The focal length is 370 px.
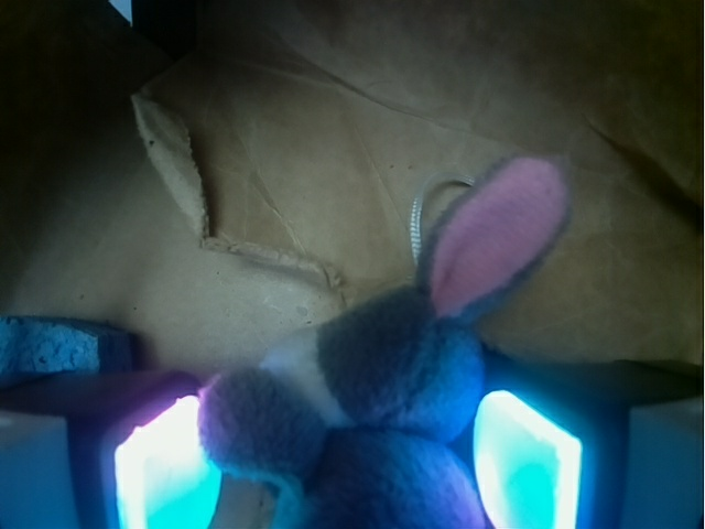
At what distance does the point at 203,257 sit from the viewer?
8.2 centimetres

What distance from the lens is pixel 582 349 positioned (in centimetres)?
7.5

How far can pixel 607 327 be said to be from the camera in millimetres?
76

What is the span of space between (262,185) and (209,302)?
2.9 centimetres

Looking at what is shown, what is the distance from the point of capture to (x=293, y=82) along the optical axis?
8.9 cm

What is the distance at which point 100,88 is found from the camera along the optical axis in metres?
0.084

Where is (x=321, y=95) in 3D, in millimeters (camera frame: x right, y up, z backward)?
(-3, 43, -89)

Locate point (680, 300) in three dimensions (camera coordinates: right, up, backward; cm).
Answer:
(8.0, -0.7, -7.7)

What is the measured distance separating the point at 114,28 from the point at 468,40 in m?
0.087

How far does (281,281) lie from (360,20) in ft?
0.212

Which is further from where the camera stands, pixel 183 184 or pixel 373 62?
pixel 373 62

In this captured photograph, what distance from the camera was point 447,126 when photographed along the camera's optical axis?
3.51 inches

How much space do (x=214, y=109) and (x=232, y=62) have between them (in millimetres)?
14

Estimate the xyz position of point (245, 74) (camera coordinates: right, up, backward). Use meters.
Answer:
(-0.022, 0.048, -0.088)

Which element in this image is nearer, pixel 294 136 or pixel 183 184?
pixel 183 184

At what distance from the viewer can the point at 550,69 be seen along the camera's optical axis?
0.081 meters

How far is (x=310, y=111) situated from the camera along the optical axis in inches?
3.46

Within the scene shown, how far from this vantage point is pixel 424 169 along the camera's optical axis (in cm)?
8.7

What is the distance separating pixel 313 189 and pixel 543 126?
59 millimetres

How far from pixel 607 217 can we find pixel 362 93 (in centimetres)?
6.7
